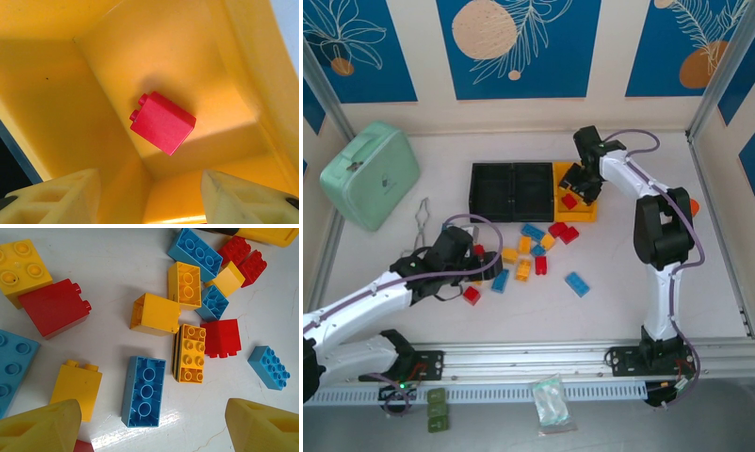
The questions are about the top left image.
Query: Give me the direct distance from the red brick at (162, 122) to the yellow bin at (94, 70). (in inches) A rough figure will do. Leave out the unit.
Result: 3
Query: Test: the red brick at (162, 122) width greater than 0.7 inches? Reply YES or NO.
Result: YES.
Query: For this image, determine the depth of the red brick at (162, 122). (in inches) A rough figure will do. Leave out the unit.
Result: 5
